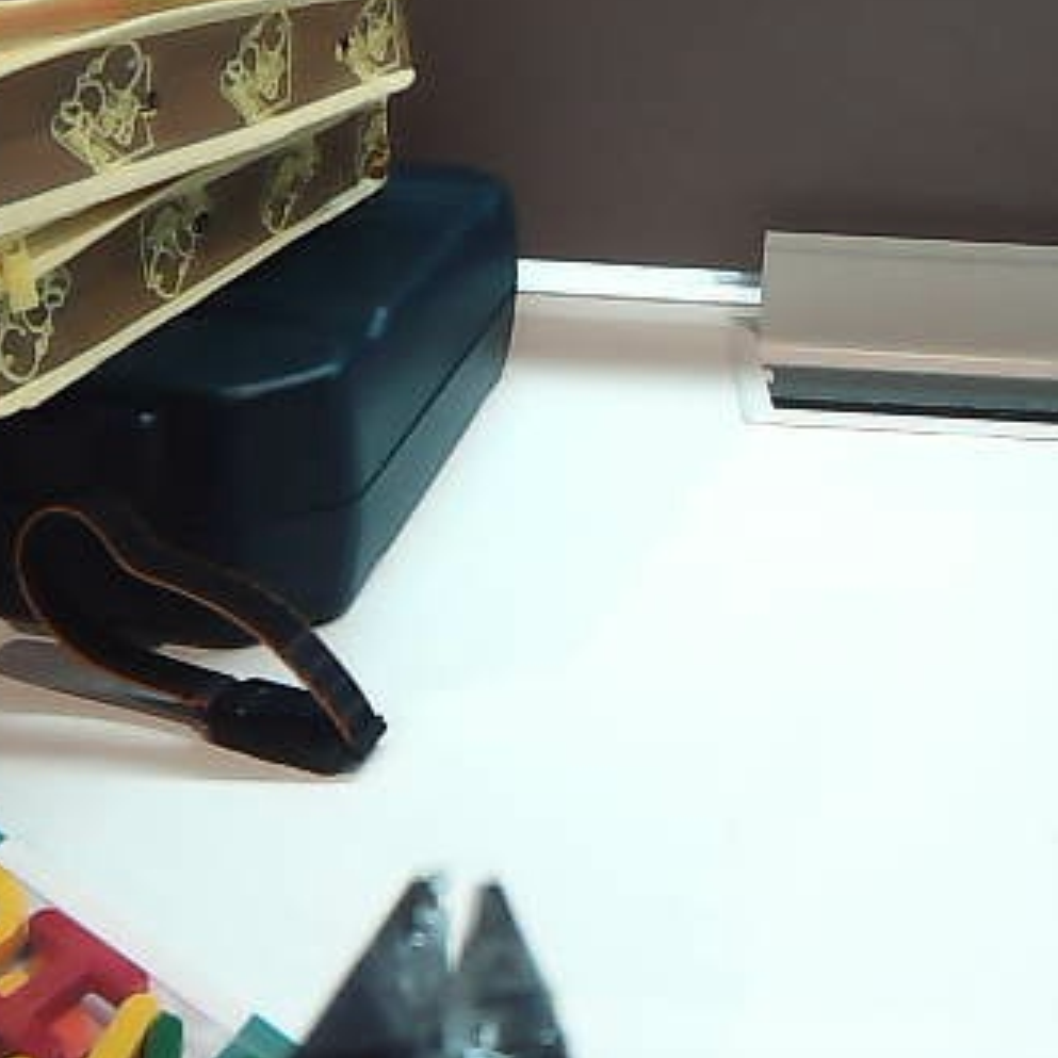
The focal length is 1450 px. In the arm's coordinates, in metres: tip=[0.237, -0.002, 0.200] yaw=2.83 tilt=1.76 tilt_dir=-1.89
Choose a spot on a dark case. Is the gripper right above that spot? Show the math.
Dark case: pixel (279, 429)
Going straight down, the gripper lands: below the image
Offset right in the image: about -0.083 m
Offset up in the image: about 0.320 m
Image right, in the arm's axes = (cos(yaw), sin(yaw)) = (cos(2.83), sin(2.83)) = (-0.952, 0.307)
Image up, in the arm's axes = (-sin(yaw), cos(yaw)) = (-0.307, -0.952)
Move = offset right * image right + offset up * image up = -0.083 * (-0.952, 0.307) + 0.320 * (-0.307, -0.952) = (-0.019, -0.330) m
New position = tip + move = (0.237, -0.002) + (-0.019, -0.330) = (0.218, -0.332) m
Length of the move = sqrt((-0.019)^2 + (-0.330)^2) = 0.331 m
Lined up (within 0.02 m)? 0.331 >= 0.02, so no
